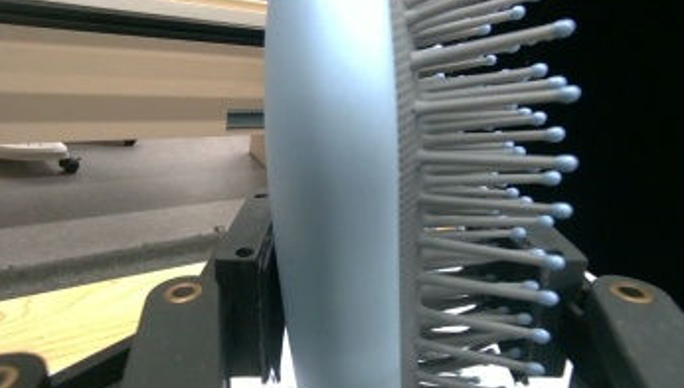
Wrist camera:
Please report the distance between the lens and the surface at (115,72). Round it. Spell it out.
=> One hundred twelve centimetres
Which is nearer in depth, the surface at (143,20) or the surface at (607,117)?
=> The surface at (143,20)
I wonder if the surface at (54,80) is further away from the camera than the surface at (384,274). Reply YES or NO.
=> YES
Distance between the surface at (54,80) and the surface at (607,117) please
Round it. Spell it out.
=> One hundred forty-one centimetres
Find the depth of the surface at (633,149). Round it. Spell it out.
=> One hundred six centimetres
